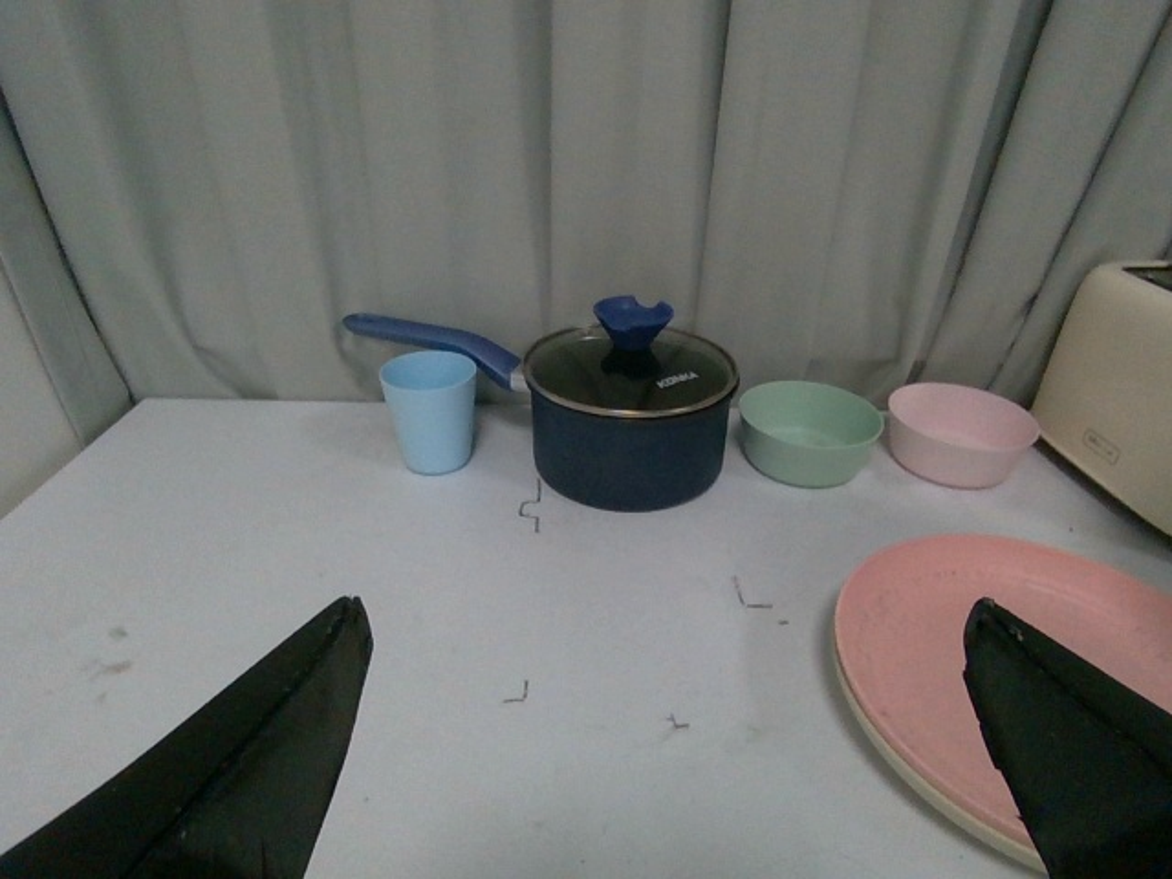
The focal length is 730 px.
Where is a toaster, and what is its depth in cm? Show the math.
Location: (1105, 392)
Edge pixels: (1102, 266), (1102, 488)
Size in the image = 488 - 266 = 222 px
True size ≈ 18.6 cm
Depth = focal length * true size / size in the image = 730 * 18.6 / 222 = 61.2 cm
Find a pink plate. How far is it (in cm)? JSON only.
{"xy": [905, 605], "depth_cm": 46.7}
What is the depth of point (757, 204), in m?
0.595
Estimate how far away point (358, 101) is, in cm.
55.6
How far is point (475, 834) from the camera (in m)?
0.344
